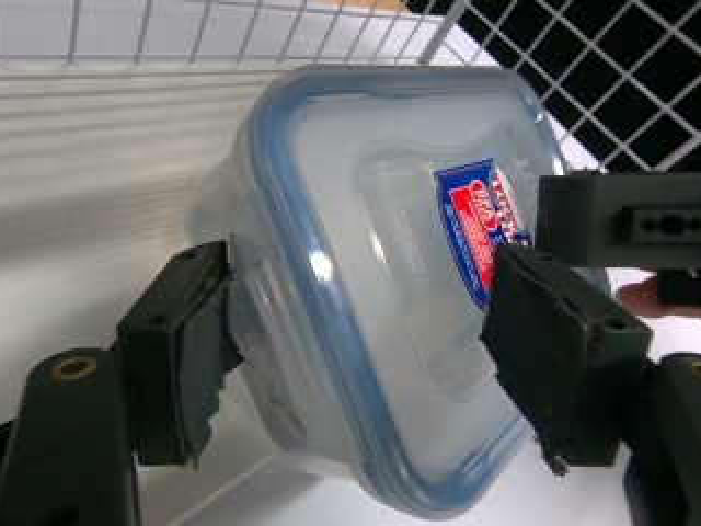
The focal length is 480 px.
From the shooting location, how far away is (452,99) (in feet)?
0.36

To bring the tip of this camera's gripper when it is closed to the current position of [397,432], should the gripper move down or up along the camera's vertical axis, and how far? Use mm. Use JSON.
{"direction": "down", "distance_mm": 22}

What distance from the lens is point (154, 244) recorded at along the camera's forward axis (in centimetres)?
14.1

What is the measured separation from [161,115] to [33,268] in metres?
0.08

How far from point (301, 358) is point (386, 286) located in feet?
0.06

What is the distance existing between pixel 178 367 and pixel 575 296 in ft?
0.20

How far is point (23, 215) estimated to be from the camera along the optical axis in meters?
0.12

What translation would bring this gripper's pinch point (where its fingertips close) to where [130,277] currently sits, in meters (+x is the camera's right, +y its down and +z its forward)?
(-0.064, -0.002, 0.018)

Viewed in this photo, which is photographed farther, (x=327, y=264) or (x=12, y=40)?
(x=12, y=40)

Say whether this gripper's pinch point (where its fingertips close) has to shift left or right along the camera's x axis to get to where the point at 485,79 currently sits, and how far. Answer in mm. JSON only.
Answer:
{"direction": "right", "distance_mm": 34}

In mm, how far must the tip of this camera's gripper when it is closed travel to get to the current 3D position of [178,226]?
70

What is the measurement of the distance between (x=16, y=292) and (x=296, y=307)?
0.274 feet

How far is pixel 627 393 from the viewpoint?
0.07 metres

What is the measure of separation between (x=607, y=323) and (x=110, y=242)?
0.410 feet

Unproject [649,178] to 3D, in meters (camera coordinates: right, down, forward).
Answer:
(0.072, -0.020, 0.120)

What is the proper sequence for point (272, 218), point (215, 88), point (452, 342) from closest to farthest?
point (272, 218) → point (452, 342) → point (215, 88)

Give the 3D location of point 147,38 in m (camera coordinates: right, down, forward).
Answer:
(-0.087, -0.097, 0.197)

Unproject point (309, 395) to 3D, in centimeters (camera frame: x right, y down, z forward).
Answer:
(-0.7, 2.3, 8.1)

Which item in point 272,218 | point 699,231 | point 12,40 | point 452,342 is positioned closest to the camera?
point 272,218

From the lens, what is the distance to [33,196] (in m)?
0.13

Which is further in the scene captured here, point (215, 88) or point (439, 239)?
point (215, 88)

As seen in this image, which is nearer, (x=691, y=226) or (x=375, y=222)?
(x=375, y=222)

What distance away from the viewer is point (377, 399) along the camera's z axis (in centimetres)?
7.8

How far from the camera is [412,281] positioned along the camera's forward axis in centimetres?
8.9

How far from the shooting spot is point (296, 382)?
82mm

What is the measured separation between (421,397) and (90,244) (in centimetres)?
10.2

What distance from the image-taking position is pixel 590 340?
0.07 m
